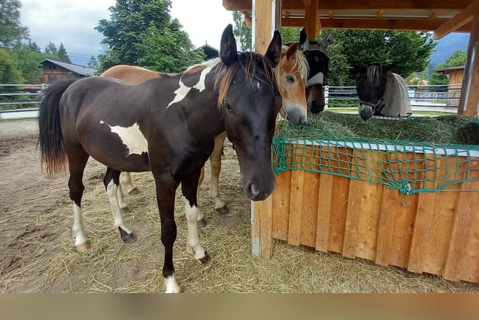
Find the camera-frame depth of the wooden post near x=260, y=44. ~1.752 m
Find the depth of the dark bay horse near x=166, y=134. ~1.537 m
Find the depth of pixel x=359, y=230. ~1.788 m
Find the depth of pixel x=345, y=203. ~1.804 m
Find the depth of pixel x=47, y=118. ~2.046 m
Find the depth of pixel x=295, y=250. ~1.987 m
